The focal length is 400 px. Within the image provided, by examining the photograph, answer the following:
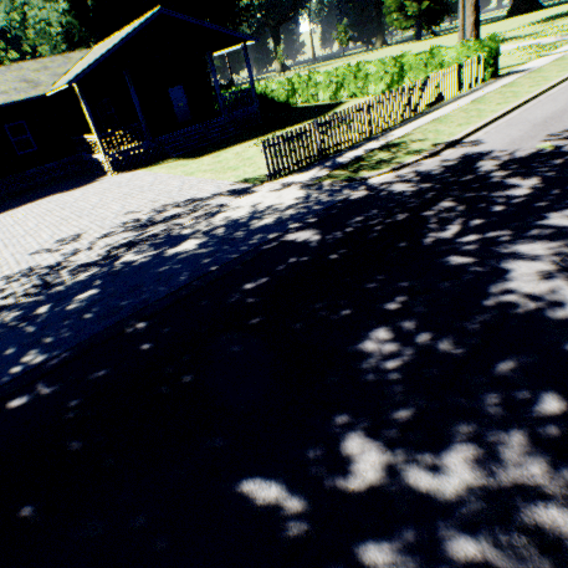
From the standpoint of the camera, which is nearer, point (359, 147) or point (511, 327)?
point (511, 327)

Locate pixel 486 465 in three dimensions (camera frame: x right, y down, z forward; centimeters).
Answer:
(167, 150, 354)

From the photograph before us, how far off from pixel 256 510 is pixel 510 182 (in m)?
8.06

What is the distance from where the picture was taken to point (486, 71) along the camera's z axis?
18.8m

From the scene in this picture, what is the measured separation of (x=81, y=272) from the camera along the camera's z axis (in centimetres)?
903

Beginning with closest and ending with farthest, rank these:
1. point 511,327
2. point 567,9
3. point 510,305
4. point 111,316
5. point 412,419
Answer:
1. point 412,419
2. point 511,327
3. point 510,305
4. point 111,316
5. point 567,9

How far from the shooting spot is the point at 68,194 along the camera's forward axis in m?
17.8

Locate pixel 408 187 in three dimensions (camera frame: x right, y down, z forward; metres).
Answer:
(2.86, -2.29, 9.43)

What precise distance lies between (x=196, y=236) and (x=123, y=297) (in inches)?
103

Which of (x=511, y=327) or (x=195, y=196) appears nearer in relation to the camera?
(x=511, y=327)

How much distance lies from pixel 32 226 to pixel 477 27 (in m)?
23.1

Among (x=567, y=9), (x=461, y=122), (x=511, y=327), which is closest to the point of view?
(x=511, y=327)

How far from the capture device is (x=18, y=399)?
5.38 metres

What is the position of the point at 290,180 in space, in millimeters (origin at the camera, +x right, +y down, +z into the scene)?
(150, -3074, 11666)

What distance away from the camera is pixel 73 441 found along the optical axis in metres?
4.54

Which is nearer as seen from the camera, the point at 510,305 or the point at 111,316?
the point at 510,305

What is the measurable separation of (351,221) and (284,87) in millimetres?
23515

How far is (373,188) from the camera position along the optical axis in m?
9.84

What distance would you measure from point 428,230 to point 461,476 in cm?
477

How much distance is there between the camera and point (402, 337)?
16.6 feet

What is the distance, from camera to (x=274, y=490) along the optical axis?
12.0 ft

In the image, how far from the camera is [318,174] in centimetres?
1157

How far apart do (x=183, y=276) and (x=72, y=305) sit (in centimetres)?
222
